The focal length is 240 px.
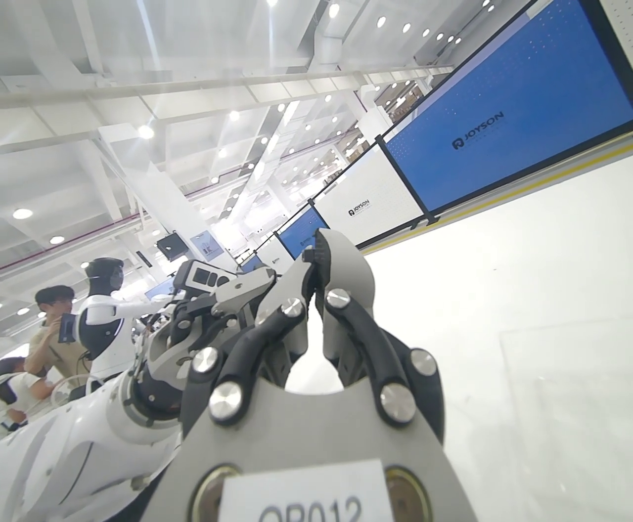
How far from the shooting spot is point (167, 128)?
575.5cm

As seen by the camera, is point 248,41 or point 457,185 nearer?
point 457,185

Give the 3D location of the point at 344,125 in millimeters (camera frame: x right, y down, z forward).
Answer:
(1039, -5236, 9311)

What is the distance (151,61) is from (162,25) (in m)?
0.796

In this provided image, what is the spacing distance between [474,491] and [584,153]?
246.2cm

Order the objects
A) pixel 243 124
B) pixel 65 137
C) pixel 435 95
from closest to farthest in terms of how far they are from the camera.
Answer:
pixel 435 95 → pixel 65 137 → pixel 243 124

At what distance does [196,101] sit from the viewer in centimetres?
570.5

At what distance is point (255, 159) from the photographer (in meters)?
8.722

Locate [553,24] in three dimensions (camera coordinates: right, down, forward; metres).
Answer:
(1.461, -1.429, 1.381)

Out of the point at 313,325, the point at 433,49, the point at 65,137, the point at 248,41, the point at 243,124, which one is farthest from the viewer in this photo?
the point at 433,49

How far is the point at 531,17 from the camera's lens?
141.4 cm

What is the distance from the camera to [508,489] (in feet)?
0.415

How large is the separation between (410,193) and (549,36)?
133.7 centimetres

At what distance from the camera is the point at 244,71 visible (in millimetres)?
6493

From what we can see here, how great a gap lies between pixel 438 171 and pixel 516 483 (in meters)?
2.434

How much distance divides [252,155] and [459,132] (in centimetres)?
813.1

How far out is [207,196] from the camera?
840.4cm

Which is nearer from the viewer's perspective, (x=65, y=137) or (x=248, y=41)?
(x=65, y=137)

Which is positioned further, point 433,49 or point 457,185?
point 433,49

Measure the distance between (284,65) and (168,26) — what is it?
11.171 feet

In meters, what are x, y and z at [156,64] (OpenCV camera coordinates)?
(-3.888, -4.417, 5.173)

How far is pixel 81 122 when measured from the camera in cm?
447.5

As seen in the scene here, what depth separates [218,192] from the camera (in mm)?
8505
